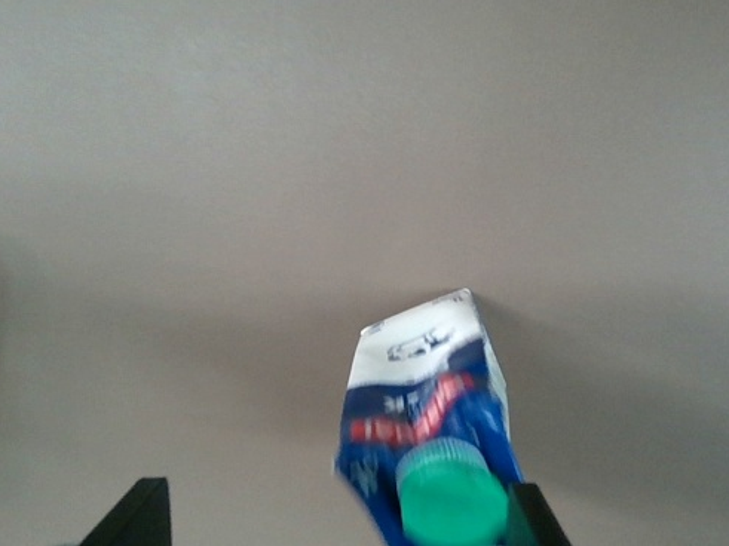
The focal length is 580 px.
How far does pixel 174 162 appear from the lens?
1.269 feet

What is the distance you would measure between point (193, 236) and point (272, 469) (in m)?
0.17

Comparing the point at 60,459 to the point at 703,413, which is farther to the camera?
the point at 60,459

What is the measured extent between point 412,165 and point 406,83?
4.9 cm

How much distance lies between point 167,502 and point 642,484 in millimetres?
330

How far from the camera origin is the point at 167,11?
14.60 inches

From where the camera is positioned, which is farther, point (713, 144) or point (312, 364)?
point (312, 364)

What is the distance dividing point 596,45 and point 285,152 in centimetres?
19.7

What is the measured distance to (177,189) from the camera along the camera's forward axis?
1.279 feet

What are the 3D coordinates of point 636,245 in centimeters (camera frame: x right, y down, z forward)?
(16.6, -1.7, 34.5)

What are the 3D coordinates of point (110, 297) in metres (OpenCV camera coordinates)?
(-0.180, 0.018, 0.413)

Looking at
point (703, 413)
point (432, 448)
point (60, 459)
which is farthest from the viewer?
point (60, 459)

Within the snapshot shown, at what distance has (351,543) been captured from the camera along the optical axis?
1.355 ft

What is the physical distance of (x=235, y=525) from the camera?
1.401 feet

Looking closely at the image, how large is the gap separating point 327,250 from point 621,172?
0.19m

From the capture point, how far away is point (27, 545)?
0.46m

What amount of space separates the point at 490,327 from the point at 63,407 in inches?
12.71

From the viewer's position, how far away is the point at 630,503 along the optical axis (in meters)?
0.37

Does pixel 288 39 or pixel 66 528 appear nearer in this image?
pixel 288 39

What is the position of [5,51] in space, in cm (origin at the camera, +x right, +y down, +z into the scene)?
(-24.2, -14.9, 39.5)

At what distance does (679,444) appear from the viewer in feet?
1.18

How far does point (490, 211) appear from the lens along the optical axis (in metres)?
0.36

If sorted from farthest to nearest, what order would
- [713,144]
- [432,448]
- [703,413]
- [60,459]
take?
[60,459] → [703,413] → [713,144] → [432,448]
